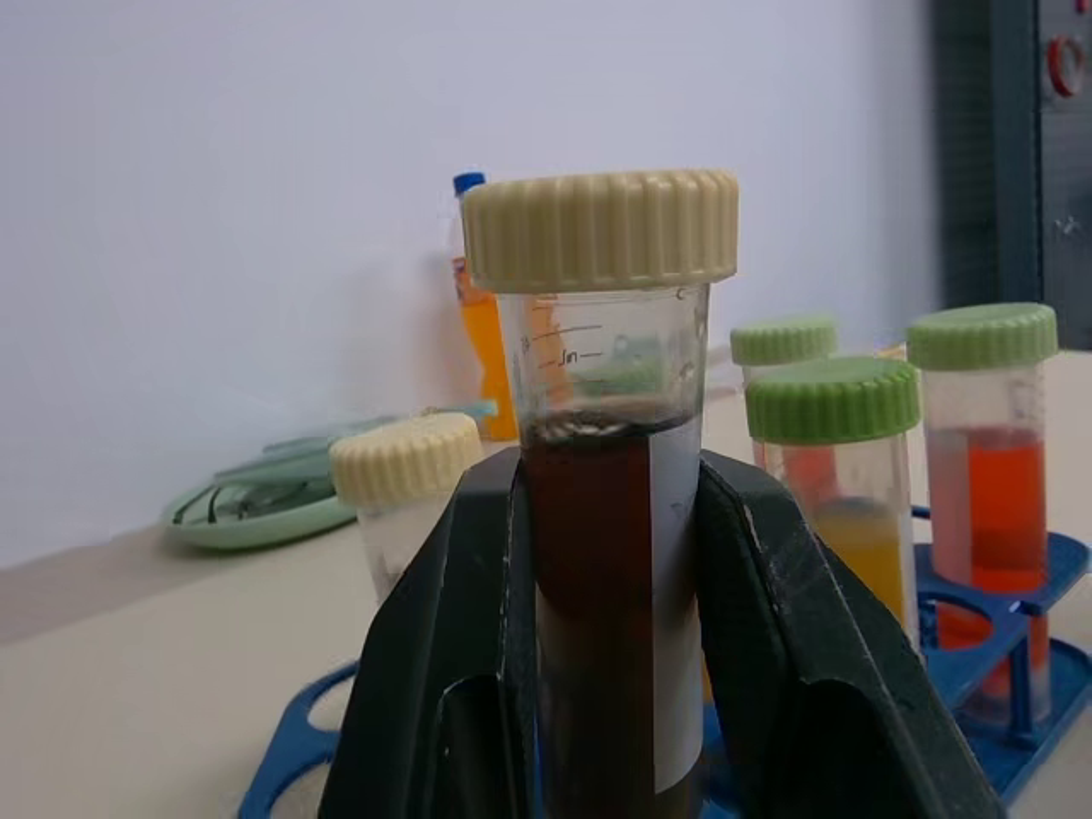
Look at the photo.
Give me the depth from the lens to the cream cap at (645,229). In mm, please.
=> 72 mm.
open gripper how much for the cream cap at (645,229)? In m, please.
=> 0.012 m.
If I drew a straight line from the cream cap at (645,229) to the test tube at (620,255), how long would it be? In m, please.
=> 0.004 m.
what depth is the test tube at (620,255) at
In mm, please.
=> 72 mm.
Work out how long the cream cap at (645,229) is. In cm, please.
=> 3.1 cm.
